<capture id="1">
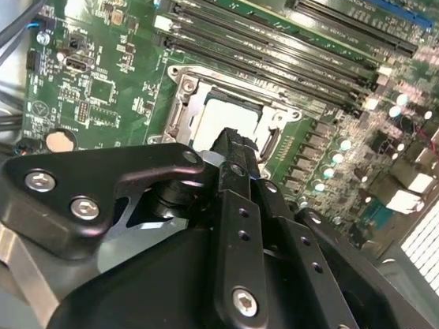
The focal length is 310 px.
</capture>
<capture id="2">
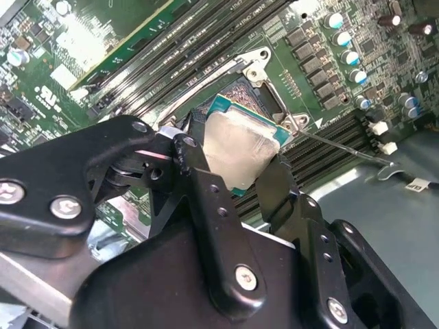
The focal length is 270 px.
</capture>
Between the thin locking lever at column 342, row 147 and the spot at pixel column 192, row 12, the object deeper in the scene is the thin locking lever at column 342, row 147.
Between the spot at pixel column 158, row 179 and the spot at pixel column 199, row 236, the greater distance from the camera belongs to the spot at pixel column 158, row 179.
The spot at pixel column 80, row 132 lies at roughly 8.4 centimeters from the camera.
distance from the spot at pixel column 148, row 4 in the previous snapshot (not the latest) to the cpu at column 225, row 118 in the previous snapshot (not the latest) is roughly 8.9 centimeters
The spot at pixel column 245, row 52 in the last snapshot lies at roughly 17.5 centimeters from the camera.
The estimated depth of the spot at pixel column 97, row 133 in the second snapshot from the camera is 8.8 centimeters.
